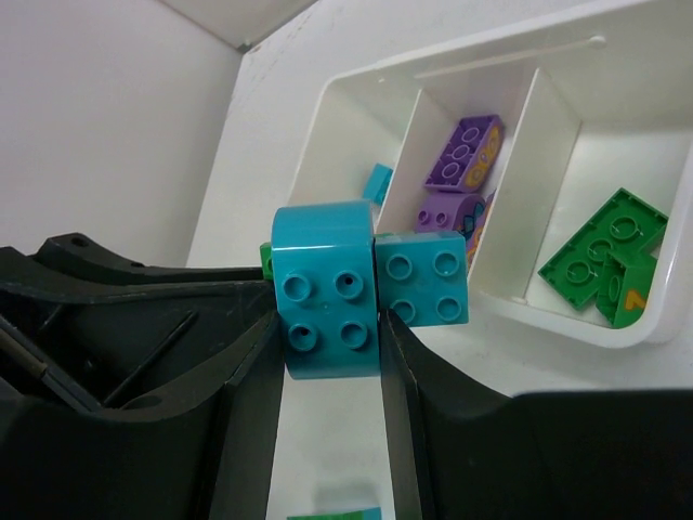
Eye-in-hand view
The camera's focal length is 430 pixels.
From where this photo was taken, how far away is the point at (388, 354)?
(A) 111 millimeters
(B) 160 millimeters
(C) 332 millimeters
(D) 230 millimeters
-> (A) 111 millimeters
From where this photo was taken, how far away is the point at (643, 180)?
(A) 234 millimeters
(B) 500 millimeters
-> (A) 234 millimeters
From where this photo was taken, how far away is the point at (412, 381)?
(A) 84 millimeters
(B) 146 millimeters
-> (A) 84 millimeters
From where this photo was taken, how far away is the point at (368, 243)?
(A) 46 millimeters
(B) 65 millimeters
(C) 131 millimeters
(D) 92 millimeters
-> (C) 131 millimeters
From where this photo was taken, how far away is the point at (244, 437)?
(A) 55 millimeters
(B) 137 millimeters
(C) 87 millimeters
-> (C) 87 millimeters
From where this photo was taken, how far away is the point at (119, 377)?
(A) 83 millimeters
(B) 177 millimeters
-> (B) 177 millimeters
